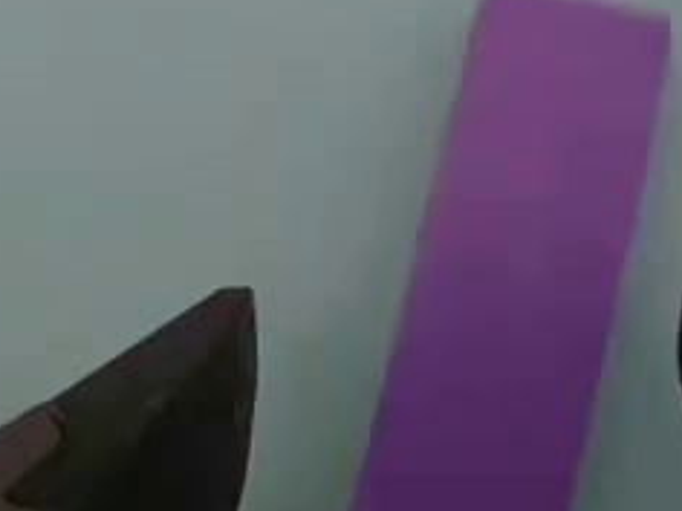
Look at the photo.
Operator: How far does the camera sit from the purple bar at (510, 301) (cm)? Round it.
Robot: around 11 cm
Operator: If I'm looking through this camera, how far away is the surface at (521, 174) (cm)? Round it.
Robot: around 11 cm
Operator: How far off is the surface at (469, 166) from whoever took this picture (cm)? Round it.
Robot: around 11 cm
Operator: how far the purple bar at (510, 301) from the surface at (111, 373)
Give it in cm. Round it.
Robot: around 5 cm
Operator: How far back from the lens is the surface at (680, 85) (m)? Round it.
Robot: around 0.13 m
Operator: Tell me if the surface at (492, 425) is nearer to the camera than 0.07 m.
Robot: no
